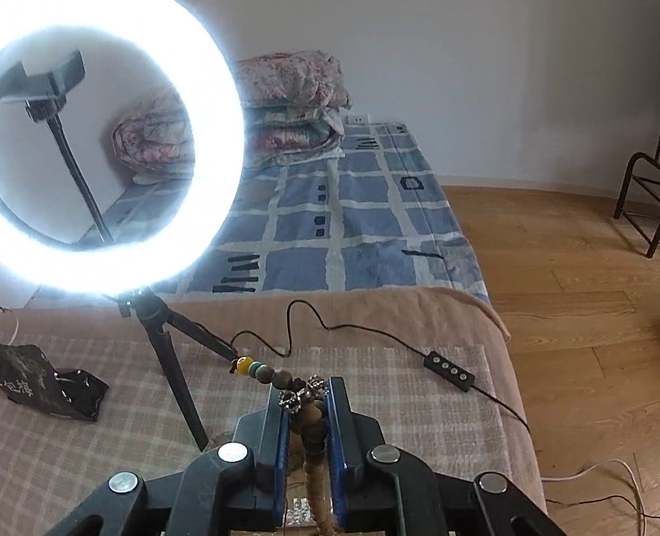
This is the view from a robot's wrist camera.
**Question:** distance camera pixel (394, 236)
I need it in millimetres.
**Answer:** 699 mm

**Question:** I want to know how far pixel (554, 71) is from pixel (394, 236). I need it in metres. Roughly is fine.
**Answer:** 1.29 m

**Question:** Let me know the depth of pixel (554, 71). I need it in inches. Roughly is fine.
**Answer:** 46 in

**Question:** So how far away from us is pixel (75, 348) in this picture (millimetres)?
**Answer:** 479 mm

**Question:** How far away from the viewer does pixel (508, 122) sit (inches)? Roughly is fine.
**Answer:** 53 in

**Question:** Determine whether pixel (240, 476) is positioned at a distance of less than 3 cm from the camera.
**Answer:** No

